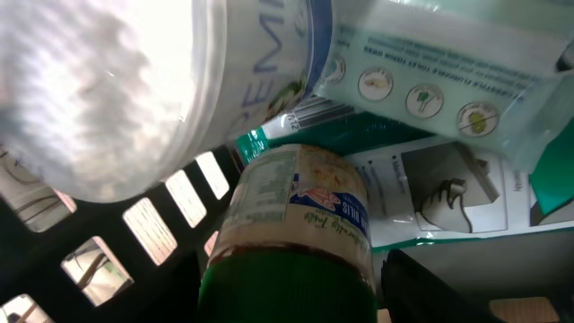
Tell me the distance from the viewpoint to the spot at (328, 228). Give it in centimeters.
Roughly 9.6 centimeters from the viewpoint.
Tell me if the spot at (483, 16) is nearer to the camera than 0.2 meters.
Yes.
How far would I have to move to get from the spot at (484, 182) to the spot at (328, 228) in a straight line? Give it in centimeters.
8.1 centimeters or so.
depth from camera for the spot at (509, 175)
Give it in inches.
Somewhere near 4.9 inches.
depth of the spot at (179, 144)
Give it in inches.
2.1 inches or so.
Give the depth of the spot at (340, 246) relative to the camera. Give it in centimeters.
That's 9.4 centimeters.
